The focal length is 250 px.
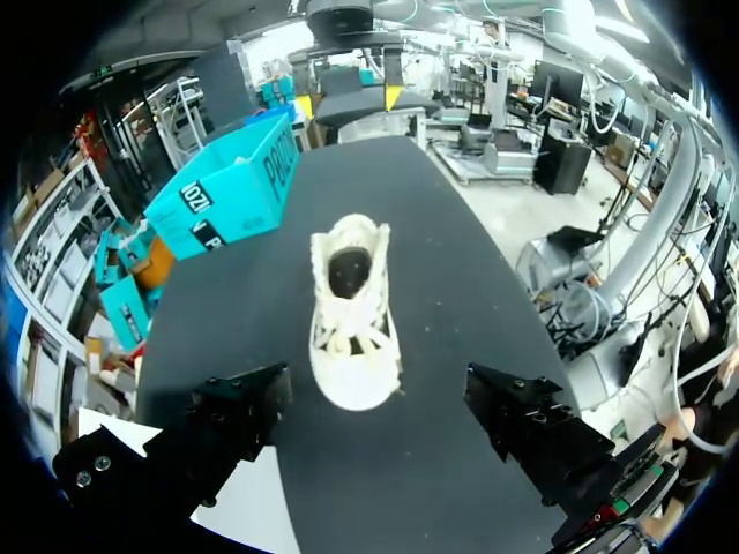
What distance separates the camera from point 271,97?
136.9cm

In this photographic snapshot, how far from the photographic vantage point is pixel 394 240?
39.2 cm

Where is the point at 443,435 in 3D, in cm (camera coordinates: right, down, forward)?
(7.1, 15.9, 21.4)

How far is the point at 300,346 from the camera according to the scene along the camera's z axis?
0.29 m

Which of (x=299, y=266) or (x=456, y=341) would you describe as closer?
(x=456, y=341)

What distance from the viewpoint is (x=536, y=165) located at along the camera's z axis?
64.10 inches

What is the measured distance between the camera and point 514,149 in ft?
5.10

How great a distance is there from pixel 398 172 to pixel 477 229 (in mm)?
252

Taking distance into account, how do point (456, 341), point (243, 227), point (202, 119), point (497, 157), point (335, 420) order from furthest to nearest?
point (202, 119)
point (497, 157)
point (243, 227)
point (456, 341)
point (335, 420)

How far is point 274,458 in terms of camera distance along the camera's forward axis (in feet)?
0.67

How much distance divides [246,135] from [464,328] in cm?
79.2

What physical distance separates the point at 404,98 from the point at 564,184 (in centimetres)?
155.6

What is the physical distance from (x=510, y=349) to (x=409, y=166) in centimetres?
47.9

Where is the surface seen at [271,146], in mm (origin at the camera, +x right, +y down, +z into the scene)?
(-222, -294, 426)

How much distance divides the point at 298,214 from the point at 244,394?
45.7 centimetres

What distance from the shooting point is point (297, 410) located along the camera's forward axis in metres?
0.24

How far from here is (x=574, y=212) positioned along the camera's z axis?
1.51 metres

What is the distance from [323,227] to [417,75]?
14.786ft

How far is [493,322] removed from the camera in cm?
28.7

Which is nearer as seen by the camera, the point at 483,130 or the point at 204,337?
the point at 204,337

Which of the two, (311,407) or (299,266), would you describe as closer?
(311,407)

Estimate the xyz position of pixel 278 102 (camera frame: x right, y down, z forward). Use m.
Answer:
(-0.771, -1.437, 1.421)

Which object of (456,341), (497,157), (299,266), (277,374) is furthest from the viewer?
(497,157)
